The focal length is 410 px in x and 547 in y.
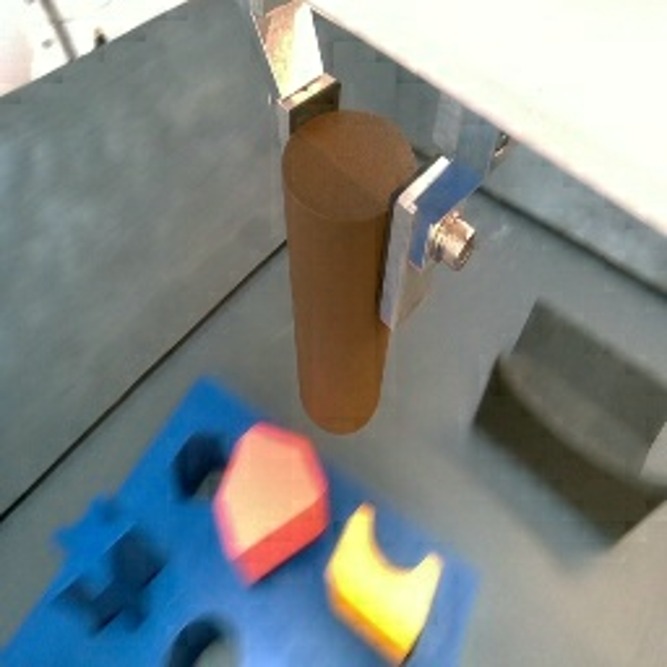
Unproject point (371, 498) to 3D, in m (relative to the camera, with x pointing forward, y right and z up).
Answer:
(0.275, 0.031, -0.082)

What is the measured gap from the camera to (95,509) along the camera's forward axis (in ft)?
0.74

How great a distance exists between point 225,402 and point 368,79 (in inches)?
15.09

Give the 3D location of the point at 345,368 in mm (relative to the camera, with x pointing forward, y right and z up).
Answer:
(161, 8, -10)

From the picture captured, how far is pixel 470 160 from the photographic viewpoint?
0.345ft

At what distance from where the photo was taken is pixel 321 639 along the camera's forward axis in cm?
23.5

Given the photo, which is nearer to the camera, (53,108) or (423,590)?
(423,590)

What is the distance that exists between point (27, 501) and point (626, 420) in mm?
502

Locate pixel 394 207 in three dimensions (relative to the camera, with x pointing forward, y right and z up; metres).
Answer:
(0.114, 0.019, 0.027)

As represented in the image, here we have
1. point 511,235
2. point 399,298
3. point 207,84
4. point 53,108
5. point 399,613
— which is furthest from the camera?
point 511,235

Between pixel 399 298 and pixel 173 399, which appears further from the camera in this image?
pixel 173 399

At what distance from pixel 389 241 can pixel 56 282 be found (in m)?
0.34

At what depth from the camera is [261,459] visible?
0.776ft

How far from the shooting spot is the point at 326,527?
0.27 m

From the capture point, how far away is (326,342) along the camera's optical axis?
15.2 centimetres

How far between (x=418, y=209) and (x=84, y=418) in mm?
350

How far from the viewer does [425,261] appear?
116mm

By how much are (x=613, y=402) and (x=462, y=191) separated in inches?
12.60

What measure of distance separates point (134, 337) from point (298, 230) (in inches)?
11.98

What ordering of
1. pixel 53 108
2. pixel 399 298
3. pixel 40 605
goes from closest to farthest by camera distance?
pixel 399 298, pixel 40 605, pixel 53 108

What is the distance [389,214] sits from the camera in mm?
120

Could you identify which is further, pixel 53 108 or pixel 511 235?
pixel 511 235

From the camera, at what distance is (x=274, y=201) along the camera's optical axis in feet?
1.52
